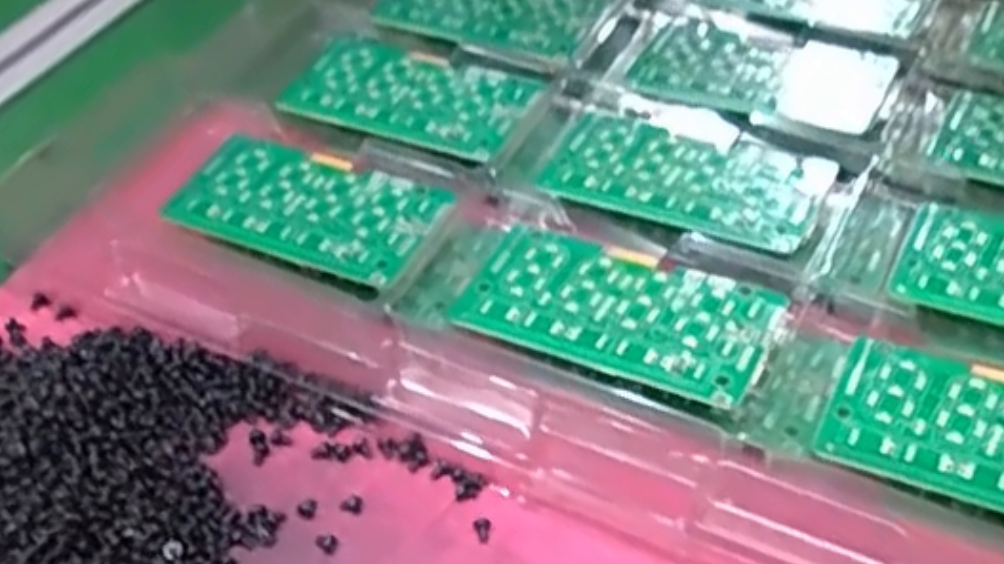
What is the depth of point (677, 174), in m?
0.378
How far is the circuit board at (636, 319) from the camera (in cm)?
33.9
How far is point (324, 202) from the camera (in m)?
0.369
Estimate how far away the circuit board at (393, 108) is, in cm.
41.4
